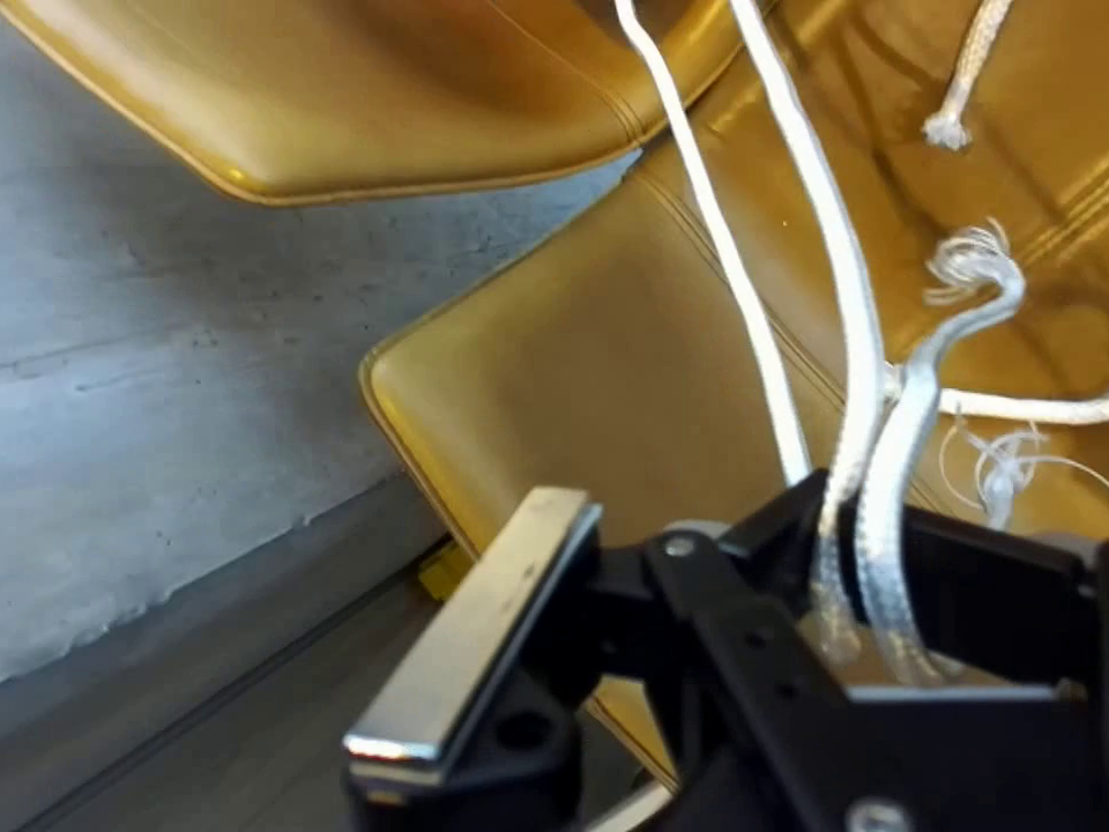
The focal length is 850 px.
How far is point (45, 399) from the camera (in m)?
0.51
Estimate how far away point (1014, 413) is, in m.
0.52
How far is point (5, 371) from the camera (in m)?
0.49
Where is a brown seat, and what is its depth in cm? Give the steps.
Pixel: (325, 99)
Opposite edges: (108, 101), (657, 101)
Size in pixels = 657 - 108 = 549 px
Actual size: about 29.0 cm
Distance from the camera = focal length * actual size / size in pixels = 850 * 29.0 / 549 = 44.9 cm
